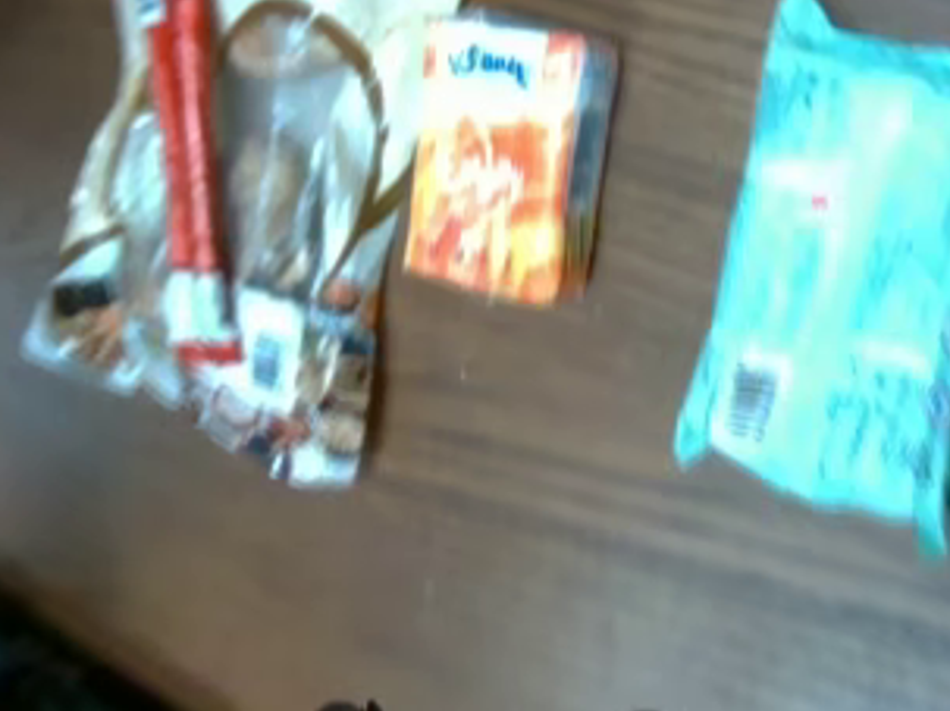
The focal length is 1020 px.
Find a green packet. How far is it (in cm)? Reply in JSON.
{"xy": [904, 151], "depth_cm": 23.2}
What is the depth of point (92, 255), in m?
0.391
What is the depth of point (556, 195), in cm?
28.5
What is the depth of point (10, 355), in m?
0.470
